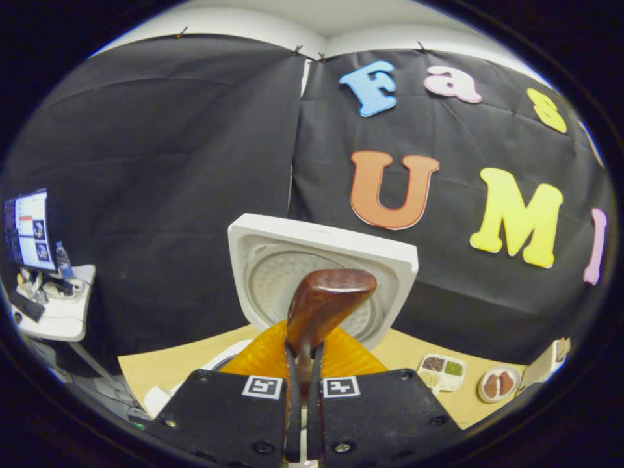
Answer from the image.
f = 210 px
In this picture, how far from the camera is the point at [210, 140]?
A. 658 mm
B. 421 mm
A. 658 mm

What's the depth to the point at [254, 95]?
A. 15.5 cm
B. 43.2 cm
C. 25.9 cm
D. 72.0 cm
D. 72.0 cm

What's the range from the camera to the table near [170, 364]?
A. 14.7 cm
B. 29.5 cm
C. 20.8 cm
B. 29.5 cm

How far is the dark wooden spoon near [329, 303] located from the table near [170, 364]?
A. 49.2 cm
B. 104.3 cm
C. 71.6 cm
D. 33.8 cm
A. 49.2 cm

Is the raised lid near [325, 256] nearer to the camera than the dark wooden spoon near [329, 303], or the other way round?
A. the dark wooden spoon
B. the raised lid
A. the dark wooden spoon

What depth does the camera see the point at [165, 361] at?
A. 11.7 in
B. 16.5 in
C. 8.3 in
A. 11.7 in

